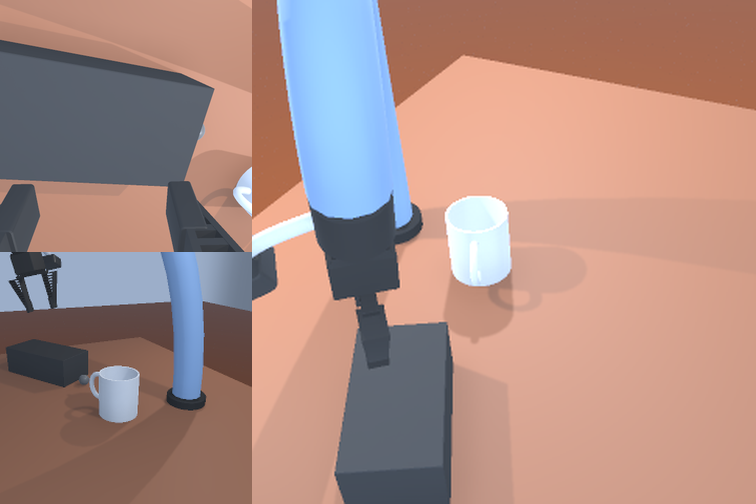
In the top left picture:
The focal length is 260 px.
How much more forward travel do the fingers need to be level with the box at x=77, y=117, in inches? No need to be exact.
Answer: Looks like 4 in.
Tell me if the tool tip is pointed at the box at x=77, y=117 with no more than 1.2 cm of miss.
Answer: no
